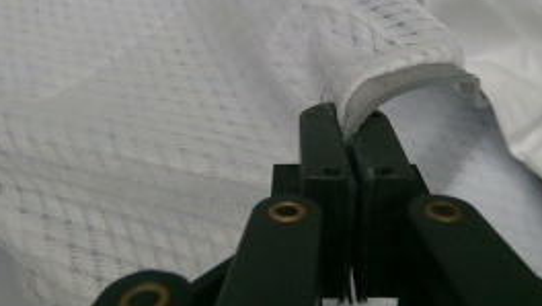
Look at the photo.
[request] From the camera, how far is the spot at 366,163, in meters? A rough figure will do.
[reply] 0.08 m.
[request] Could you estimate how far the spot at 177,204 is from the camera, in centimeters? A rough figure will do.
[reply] 16 cm.
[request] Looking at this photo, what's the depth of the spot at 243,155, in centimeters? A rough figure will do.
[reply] 17 cm.
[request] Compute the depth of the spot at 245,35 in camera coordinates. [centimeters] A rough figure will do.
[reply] 18 cm.
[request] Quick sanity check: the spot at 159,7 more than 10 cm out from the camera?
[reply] Yes.
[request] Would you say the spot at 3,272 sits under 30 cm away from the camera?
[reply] Yes.
